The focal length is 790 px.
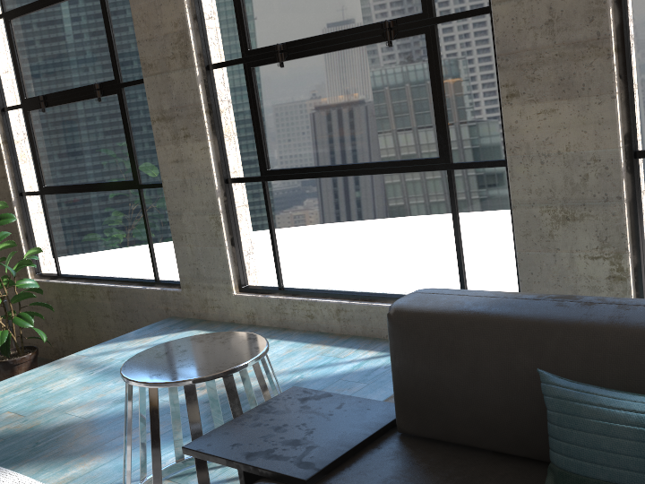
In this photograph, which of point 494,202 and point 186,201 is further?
point 186,201

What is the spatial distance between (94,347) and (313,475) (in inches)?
120

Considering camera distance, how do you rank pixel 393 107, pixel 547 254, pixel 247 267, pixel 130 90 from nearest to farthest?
pixel 547 254
pixel 393 107
pixel 247 267
pixel 130 90

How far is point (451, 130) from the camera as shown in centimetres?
345

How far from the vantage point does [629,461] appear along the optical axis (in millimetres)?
1341

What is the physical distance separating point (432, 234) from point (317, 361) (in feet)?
2.59

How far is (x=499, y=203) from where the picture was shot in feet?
11.1

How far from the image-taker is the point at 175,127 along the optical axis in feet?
14.8

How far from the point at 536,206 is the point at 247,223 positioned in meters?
1.76

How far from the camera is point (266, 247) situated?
4.36m

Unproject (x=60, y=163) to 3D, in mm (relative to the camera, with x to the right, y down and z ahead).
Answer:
(-1806, -540, 5478)

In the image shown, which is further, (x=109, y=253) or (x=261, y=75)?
(x=109, y=253)

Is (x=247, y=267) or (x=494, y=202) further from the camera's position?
(x=247, y=267)

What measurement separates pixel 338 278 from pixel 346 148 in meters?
0.68

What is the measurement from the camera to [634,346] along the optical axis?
1488 millimetres

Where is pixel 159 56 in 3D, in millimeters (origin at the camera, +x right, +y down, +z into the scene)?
(-912, -1037, 4455)

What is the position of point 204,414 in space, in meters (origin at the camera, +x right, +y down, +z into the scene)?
(-0.48, 0.70, 3.22)

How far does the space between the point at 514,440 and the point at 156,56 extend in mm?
3429

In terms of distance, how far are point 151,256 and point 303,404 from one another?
3106mm

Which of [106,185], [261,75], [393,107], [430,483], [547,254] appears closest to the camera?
[430,483]

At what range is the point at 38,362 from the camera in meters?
6.00

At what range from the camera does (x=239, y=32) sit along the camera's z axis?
13.5 ft

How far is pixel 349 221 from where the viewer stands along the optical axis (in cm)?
394
